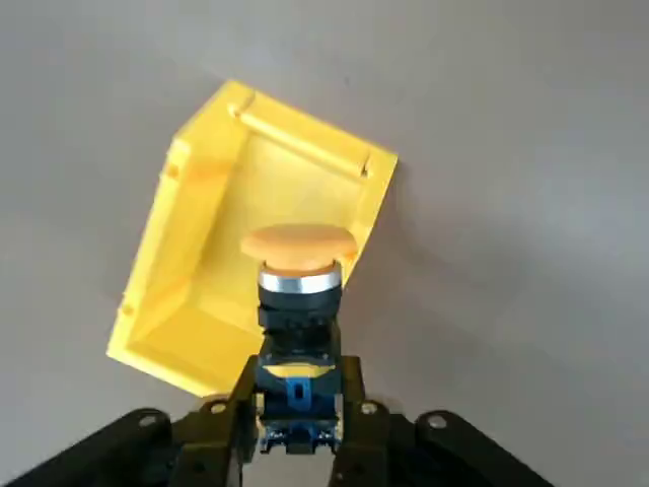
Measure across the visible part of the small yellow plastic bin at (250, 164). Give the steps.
Physical size ≈ 18.7 cm
Opposite edges: (181, 388), (304, 114)
Apparent size = √((304 − 181)² + (388 − 114)²) = 300 px
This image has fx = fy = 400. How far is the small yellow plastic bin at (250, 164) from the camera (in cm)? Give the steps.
Depth = focal length × physical size / apparent size = 400 × 18.7 / 300 = 24.9 cm
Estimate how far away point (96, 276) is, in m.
0.30
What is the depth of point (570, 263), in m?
0.26
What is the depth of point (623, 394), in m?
0.28
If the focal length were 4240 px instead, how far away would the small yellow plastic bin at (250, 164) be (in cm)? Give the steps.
Depth = focal length × physical size / apparent size = 4240 × 18.7 / 300 = 264.3 cm
